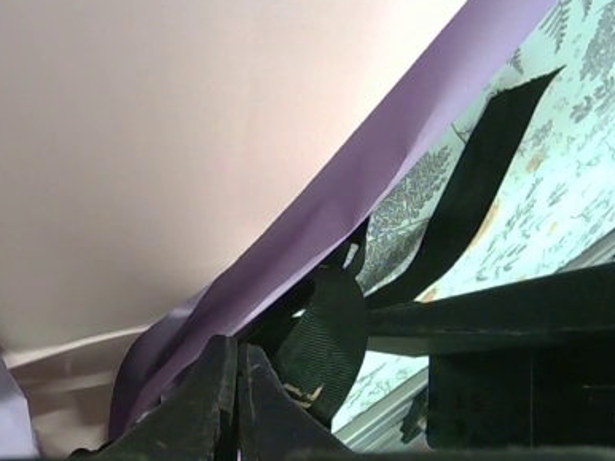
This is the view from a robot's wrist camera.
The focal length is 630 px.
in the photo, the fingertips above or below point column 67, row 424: above
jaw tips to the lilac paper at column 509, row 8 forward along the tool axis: 8 cm
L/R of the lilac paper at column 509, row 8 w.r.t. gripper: right
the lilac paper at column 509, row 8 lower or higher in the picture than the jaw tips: higher
